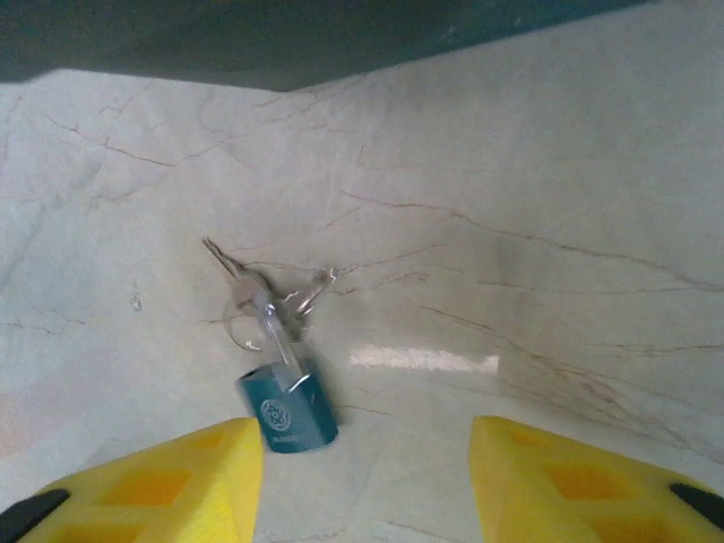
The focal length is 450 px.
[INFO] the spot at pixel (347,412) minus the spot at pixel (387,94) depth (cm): 3
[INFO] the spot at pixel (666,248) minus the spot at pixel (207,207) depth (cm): -5
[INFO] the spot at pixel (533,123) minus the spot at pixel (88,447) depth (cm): -12
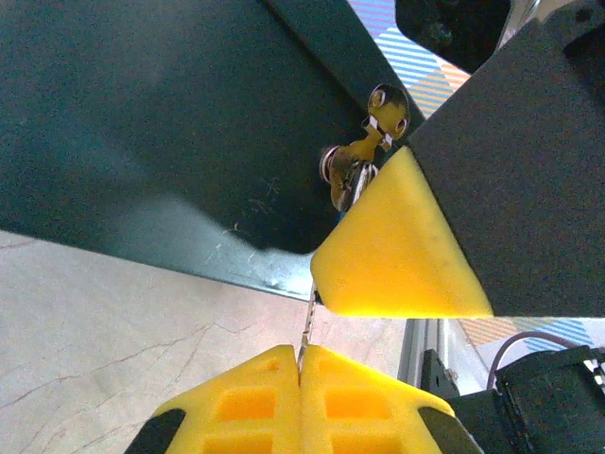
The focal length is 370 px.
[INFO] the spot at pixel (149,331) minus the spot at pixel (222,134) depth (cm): 8
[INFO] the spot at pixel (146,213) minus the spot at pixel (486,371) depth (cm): -55
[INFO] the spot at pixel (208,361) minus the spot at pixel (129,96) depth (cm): 11
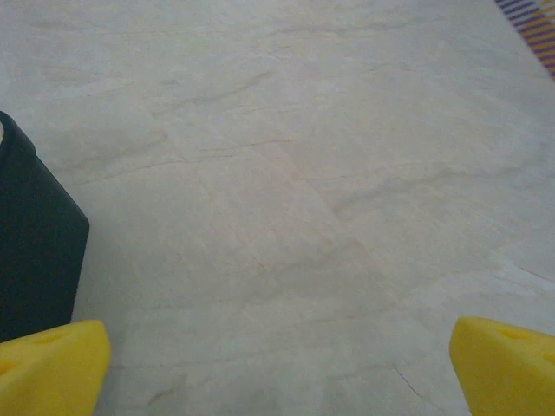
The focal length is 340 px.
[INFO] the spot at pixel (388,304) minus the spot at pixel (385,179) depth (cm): -4
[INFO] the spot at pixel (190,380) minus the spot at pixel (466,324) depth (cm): 7
